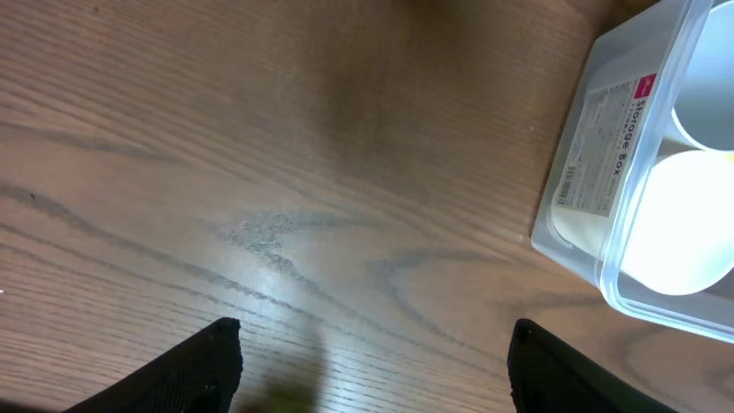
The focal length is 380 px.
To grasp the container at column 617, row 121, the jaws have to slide right.
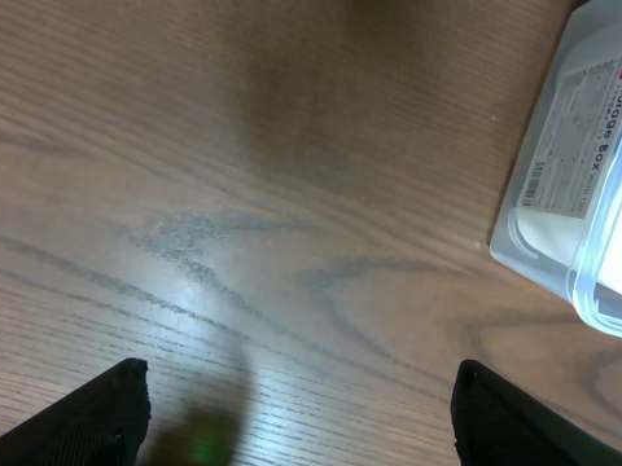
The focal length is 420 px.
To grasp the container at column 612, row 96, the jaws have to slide right.
